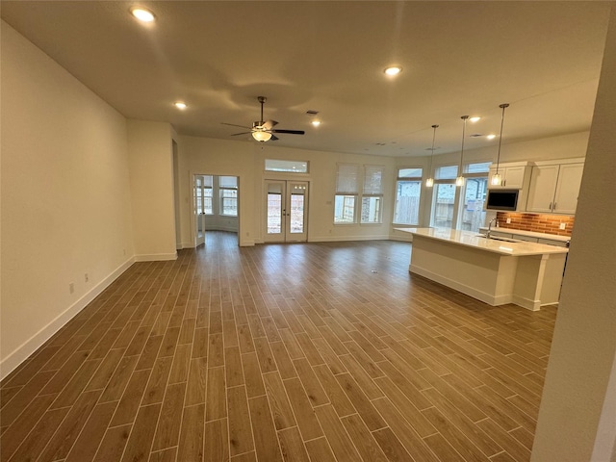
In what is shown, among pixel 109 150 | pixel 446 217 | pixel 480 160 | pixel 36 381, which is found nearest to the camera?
pixel 36 381

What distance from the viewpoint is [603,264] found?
2.71 feet

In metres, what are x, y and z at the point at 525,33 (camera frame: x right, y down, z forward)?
(1.80, -1.64, 2.25)

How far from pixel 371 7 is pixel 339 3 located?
242 mm

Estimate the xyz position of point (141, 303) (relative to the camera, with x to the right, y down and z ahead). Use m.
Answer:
(-2.29, 1.00, 3.73)

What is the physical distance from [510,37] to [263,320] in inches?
148

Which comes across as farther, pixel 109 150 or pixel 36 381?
pixel 109 150

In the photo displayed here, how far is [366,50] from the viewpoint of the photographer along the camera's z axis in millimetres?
2604

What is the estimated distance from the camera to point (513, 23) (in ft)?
7.01

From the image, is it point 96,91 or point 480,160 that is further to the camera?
point 480,160

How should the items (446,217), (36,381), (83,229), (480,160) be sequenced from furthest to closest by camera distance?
(446,217) > (480,160) > (83,229) > (36,381)

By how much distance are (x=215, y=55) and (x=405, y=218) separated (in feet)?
27.4

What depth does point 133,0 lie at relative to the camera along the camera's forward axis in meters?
2.02

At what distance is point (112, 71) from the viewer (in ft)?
10.5

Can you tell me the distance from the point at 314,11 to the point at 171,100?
9.95 ft

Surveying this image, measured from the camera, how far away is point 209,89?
12.0 ft

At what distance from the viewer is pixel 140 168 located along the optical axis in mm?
5488

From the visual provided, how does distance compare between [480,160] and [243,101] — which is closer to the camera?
[243,101]

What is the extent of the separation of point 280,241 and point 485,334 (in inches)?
253

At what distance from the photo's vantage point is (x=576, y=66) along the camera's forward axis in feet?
9.06

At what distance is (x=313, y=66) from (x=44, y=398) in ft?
12.4

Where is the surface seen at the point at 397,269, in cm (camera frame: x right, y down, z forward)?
(195, 83, 591)

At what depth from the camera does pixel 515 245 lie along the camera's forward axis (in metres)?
4.10
